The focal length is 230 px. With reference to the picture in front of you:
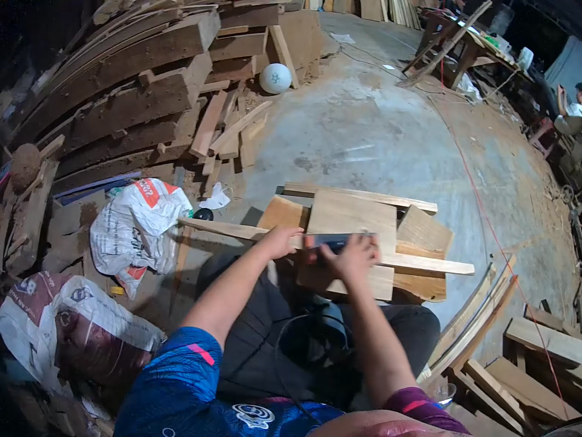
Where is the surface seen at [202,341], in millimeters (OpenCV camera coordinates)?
(-133, 176, 274)

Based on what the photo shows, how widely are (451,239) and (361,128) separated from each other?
688 mm

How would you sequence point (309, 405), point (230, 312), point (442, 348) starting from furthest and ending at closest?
point (442, 348)
point (230, 312)
point (309, 405)

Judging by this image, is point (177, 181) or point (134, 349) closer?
point (134, 349)

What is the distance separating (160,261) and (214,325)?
0.502 meters

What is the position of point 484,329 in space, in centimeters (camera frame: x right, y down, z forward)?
(83.1, 48.7, 61.1)

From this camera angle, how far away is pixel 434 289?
62.6 centimetres

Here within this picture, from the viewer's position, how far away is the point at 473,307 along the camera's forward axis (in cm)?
66.2

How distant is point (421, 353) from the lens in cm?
42.5

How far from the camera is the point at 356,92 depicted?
1.193 meters

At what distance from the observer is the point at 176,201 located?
28.39 inches

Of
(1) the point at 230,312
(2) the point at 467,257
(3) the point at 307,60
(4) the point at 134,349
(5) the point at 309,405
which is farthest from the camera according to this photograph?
(3) the point at 307,60

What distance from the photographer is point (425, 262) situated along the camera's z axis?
619 mm

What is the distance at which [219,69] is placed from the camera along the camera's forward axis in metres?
0.906

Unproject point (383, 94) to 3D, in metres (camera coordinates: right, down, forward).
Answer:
(0.580, -0.813, 1.210)

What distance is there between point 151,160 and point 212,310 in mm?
811

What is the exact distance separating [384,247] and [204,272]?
1.705ft

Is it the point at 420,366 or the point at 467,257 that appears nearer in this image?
the point at 420,366

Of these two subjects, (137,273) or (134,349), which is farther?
(137,273)

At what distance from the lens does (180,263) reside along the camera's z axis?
74.8 cm

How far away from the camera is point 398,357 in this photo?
325 millimetres

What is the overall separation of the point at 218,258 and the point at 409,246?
60.1 centimetres

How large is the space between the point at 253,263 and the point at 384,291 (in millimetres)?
396
